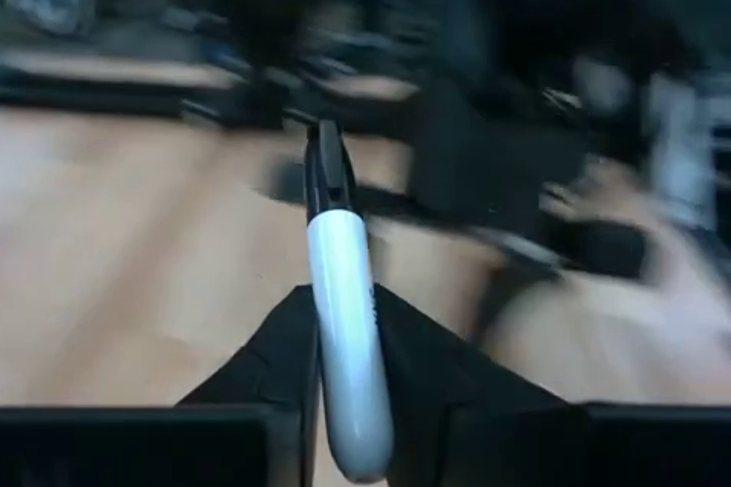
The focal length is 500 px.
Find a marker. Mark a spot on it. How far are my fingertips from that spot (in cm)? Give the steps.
Where the fingertips would meet: at (343, 309), depth ≈ 11.0 cm
Marker: at (353, 373), depth ≈ 8.1 cm
Forward = object depth − fingertip depth = 8.1 − 11.0 = -2.9 cm
Right of the fingertips ≈ -0.1 cm
Down from the fingertips ≈ 0.5 cm
Total distance = √(forward² + right² + down²) = √((-2.9)² + (-0.1)² + 0.5²) = 2.9 cm
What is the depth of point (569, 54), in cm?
18.8
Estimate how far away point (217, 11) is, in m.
0.477
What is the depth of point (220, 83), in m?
0.534
